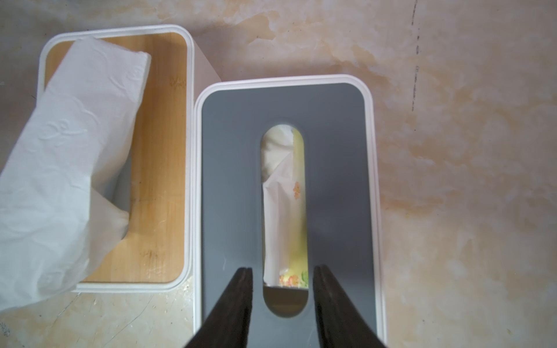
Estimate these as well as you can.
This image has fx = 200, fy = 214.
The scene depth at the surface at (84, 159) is 3.8 inches.
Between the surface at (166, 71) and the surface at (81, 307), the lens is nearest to the surface at (166, 71).
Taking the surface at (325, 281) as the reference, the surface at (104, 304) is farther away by 4.5 inches.
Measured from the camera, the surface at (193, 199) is 5.2 inches away.
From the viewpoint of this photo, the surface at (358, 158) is 5.0 inches away.
